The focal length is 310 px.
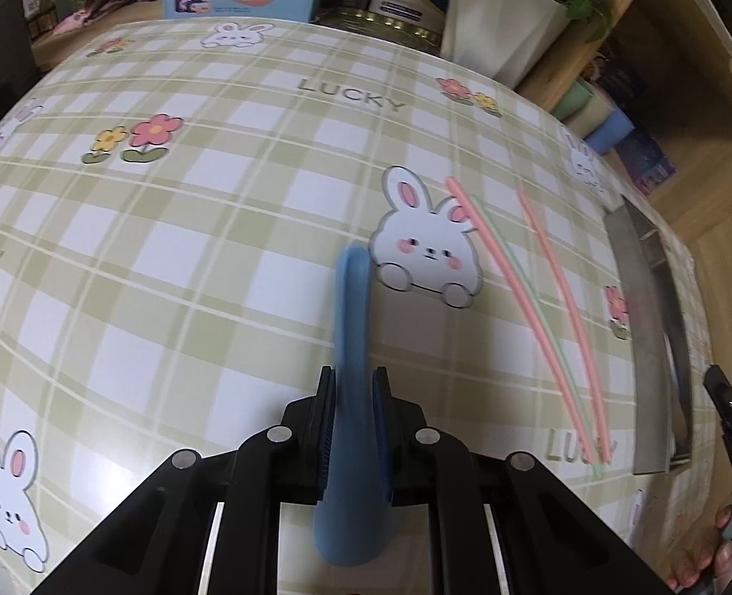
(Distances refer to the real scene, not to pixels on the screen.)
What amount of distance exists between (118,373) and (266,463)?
98 millimetres

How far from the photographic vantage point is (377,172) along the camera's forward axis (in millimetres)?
194

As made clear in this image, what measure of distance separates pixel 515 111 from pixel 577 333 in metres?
0.274

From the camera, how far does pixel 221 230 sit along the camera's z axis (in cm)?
14.9

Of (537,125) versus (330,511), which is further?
(537,125)

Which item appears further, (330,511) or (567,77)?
(567,77)

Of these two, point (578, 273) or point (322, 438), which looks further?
point (578, 273)

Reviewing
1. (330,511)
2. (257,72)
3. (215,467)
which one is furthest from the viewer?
(257,72)

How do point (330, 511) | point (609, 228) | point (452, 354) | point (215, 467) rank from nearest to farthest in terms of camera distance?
point (215, 467), point (330, 511), point (452, 354), point (609, 228)

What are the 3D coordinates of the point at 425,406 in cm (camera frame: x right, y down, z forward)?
(2.9, 5.2, 14.3)

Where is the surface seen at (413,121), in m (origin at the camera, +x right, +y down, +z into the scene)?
(0.041, -0.146, 0.231)

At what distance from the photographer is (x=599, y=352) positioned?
194mm

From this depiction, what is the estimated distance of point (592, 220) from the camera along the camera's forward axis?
10.43 inches

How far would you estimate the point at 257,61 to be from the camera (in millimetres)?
220

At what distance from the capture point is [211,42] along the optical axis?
0.736 ft

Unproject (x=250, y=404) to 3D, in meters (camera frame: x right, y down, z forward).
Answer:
(-0.049, 0.046, 0.123)

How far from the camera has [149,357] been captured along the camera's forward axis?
4.56 inches

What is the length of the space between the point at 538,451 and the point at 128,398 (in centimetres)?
21.7

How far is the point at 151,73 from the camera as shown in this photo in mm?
186

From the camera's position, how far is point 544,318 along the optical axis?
0.183 meters

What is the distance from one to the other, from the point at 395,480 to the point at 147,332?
0.406 ft

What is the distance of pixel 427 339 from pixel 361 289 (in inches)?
1.67

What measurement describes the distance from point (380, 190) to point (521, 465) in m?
0.167
